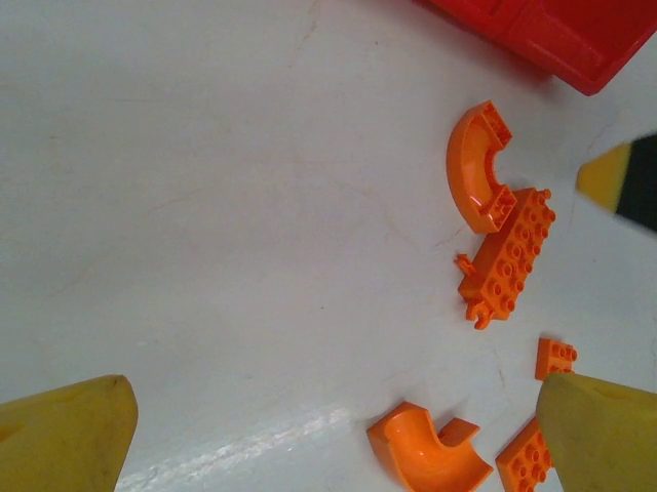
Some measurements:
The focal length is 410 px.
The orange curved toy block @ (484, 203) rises 1.8 cm from the table.
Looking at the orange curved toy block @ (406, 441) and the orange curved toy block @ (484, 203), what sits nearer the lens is the orange curved toy block @ (406, 441).
